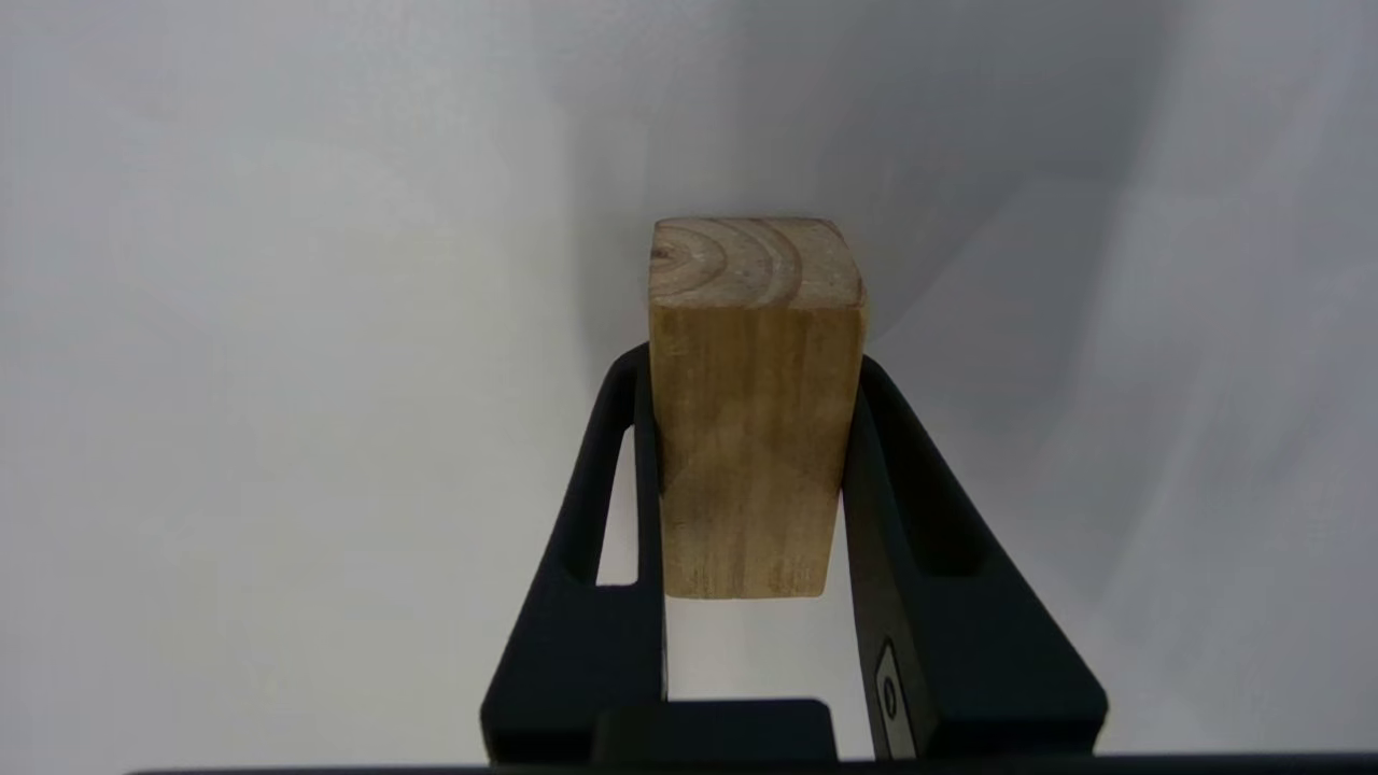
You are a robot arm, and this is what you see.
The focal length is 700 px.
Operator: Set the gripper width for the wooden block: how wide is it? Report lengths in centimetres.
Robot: 2.9 cm
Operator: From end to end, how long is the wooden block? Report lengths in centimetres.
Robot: 6.5 cm
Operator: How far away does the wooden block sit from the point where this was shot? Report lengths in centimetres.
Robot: 10.1 cm
